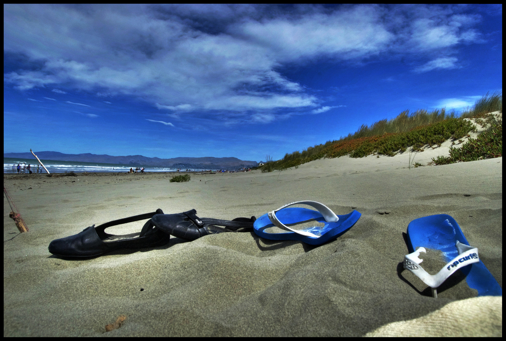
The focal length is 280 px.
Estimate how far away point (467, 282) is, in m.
0.359
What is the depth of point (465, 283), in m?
0.360
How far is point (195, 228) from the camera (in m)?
0.584
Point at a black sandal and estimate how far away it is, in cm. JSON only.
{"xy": [108, 241], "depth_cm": 54.1}
